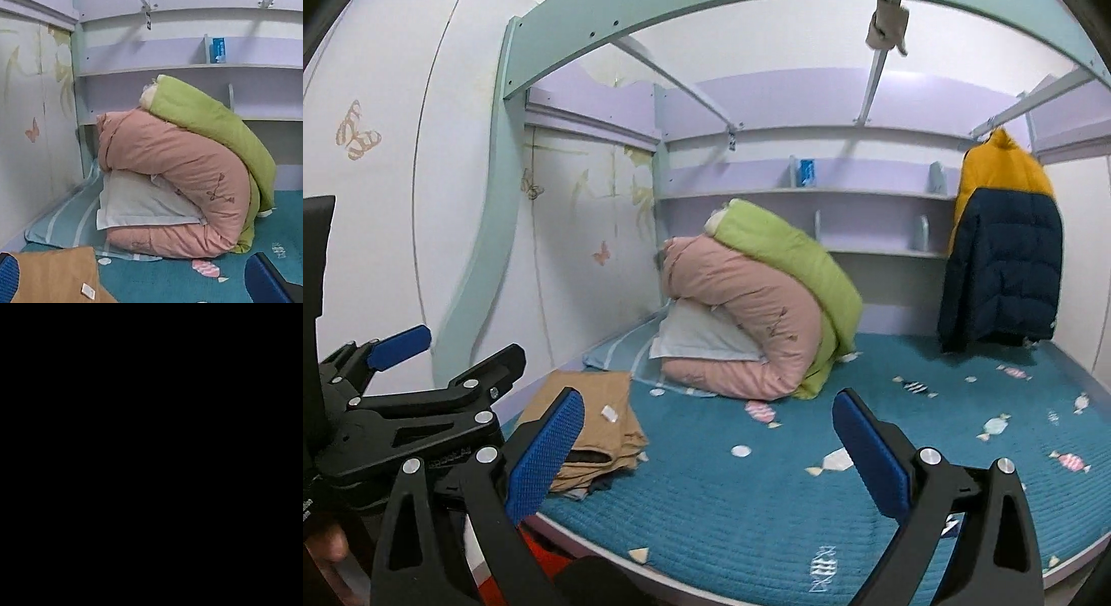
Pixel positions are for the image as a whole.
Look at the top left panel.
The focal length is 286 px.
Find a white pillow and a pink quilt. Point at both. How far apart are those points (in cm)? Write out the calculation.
White pillow: at (141, 206), depth ≈ 91.6 cm
Pink quilt: at (225, 202), depth ≈ 83.8 cm
Gap across the image ≈ 25.5 cm
Depth gap = 91.6 - 83.8 = 7.8 cm
Straight-line distance = √(gap across the image² + depth gap²) = √(25.5² + 7.8²) = 26.7 cm
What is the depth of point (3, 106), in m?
0.880
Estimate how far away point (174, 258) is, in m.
0.899
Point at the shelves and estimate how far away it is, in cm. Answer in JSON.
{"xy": [215, 67], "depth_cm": 122.1}
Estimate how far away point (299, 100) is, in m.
1.175
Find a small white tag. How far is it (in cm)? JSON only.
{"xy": [88, 290], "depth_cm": 55.0}
